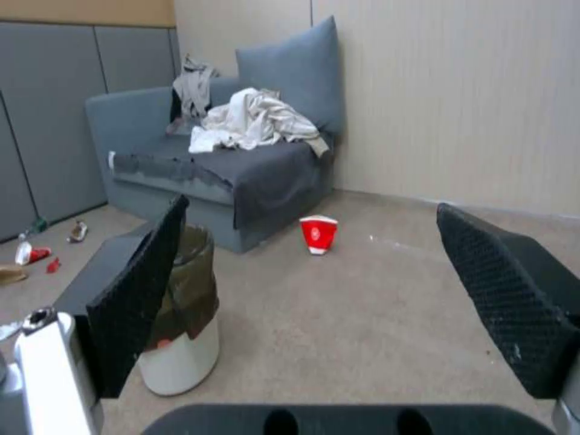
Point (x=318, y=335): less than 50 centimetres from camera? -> no
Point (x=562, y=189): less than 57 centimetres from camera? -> no
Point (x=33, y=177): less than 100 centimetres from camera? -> no
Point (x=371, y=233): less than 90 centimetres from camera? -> no
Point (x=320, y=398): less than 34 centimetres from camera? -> no
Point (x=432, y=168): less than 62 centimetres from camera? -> no
